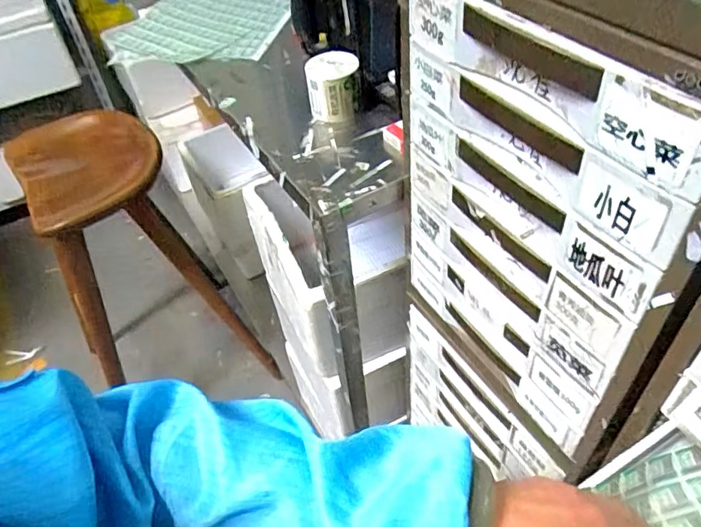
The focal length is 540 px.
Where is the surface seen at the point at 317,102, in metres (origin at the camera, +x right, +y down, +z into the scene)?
(-0.042, -0.209, 0.701)

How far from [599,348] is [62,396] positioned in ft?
1.219

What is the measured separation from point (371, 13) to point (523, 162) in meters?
0.386

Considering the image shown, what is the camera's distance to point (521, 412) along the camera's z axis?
57.9 centimetres

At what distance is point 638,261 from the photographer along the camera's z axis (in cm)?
34.8

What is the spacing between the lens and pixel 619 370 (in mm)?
409

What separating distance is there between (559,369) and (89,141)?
1065 millimetres

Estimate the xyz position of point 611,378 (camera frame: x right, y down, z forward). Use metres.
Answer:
(0.203, 0.089, 0.422)

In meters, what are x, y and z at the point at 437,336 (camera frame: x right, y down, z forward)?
(0.112, 0.093, 0.697)

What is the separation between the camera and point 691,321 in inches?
12.98

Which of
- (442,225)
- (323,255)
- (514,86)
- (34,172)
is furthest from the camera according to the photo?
(34,172)

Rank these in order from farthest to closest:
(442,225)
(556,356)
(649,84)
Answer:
(442,225), (556,356), (649,84)

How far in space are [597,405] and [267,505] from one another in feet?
0.954

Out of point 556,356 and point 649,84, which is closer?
point 649,84

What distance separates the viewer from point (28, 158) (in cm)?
116.8

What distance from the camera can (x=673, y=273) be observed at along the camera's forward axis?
1.075 feet

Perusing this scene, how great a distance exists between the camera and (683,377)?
13.89 inches

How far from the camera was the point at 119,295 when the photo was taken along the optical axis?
173.5cm

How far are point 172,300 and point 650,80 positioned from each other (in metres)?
1.629

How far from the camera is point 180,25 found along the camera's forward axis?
1.029 m

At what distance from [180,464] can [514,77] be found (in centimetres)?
34.7

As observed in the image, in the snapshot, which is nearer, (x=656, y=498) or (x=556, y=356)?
(x=656, y=498)

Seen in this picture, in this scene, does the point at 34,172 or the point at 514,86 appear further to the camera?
the point at 34,172
